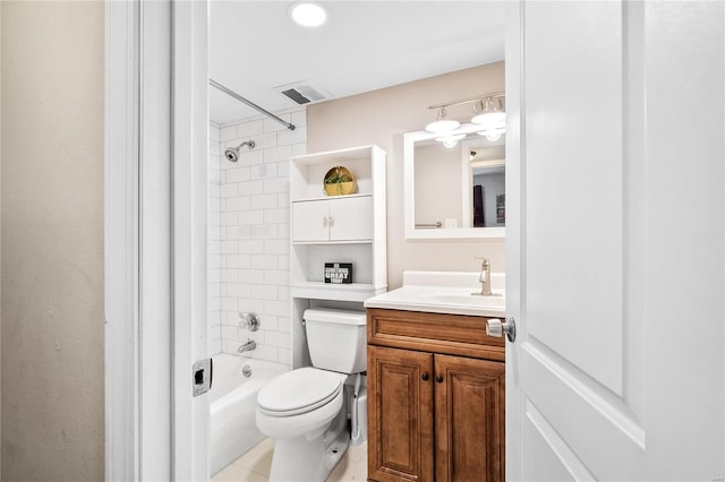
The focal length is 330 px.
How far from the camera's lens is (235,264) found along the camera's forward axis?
2686 millimetres

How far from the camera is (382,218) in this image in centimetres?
213

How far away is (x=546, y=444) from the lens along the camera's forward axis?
660 millimetres

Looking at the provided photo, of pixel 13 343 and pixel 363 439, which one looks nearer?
pixel 13 343

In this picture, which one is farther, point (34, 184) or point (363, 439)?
point (363, 439)

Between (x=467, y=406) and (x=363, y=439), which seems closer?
(x=467, y=406)

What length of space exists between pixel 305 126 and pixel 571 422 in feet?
7.62

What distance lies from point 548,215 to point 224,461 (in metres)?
1.99

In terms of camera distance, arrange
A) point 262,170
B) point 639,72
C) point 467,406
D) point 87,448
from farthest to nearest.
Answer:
point 262,170, point 467,406, point 87,448, point 639,72

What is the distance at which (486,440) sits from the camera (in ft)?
4.42

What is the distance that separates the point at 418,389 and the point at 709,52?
1.46m

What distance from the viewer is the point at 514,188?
0.82 m

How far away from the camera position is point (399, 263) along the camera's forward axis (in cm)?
215

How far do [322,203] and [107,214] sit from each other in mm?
1728

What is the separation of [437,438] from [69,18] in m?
1.73

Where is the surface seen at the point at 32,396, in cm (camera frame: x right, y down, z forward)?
(-63, 30, 64)

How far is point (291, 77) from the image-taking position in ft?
6.57

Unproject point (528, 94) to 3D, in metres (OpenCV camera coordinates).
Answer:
(0.37, -0.33, 0.74)

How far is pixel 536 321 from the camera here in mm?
705

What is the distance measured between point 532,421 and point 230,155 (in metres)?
2.43

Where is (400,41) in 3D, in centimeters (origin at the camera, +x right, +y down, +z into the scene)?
(19, -101, 168)

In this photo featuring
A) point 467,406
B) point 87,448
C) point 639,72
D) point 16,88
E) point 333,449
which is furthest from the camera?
point 333,449

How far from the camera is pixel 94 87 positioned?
1.75ft
